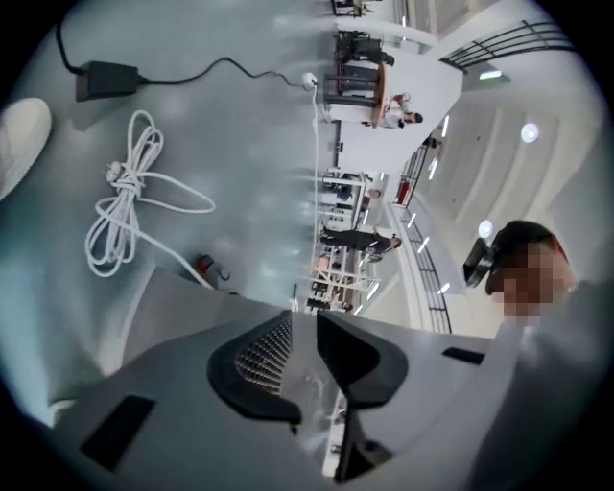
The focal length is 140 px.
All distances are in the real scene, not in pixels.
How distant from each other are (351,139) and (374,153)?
83.3 centimetres

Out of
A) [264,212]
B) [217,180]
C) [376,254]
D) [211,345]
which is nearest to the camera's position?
[211,345]

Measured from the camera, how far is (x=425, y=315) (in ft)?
8.304

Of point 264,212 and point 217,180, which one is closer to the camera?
point 217,180

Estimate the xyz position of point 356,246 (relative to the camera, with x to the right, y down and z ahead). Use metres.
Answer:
(0.967, 0.038, 2.657)

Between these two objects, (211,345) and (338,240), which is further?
(338,240)

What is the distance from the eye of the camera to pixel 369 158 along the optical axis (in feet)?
12.707

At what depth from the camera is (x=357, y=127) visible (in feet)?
10.328

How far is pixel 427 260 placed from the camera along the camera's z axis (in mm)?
3926

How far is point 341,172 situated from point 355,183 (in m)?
0.886

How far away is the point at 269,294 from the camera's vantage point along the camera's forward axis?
0.919 metres

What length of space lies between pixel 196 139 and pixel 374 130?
4.523 m

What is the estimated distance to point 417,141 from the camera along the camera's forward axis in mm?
2977

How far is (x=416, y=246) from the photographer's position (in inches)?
172.01

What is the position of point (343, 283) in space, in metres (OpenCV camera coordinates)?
(1.133, 1.130, 4.101)

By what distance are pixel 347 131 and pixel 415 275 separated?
4323 millimetres

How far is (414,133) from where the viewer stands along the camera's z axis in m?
2.810
